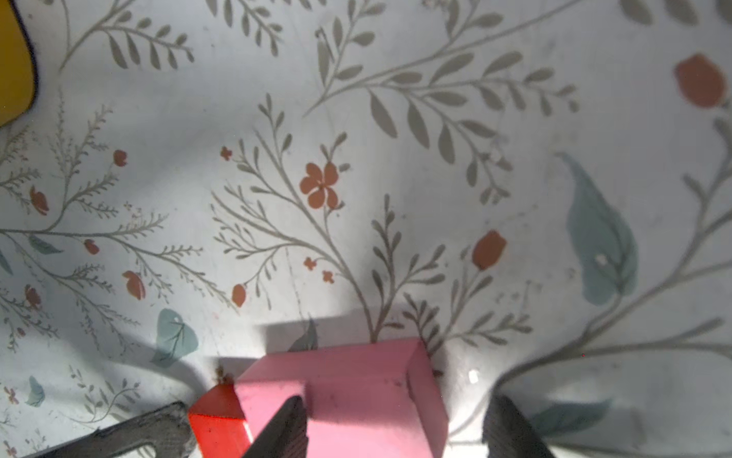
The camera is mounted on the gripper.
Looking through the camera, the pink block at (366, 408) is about 9.2 centimetres away.
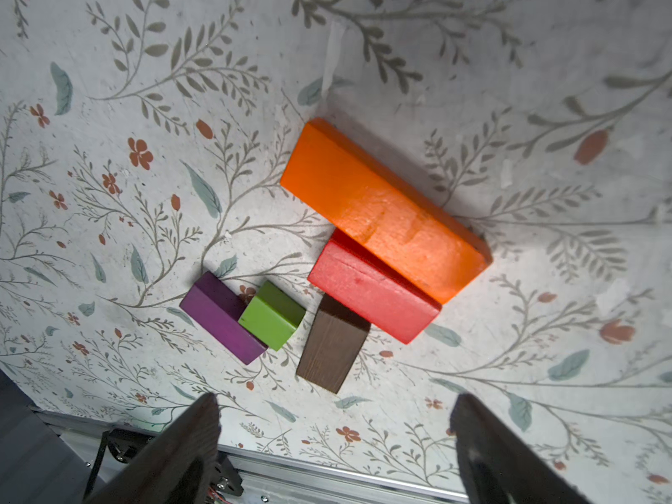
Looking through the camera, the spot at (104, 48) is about 13.3 centimetres away.
